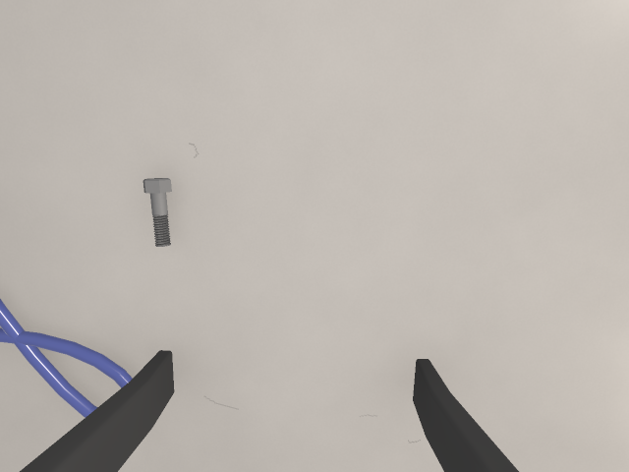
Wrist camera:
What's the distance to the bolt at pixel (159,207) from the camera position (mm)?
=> 159mm.
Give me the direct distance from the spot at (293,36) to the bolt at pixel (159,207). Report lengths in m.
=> 0.08m.
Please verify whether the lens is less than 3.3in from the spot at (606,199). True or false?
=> False.
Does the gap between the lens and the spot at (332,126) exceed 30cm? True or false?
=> False.
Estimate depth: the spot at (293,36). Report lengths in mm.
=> 153mm.
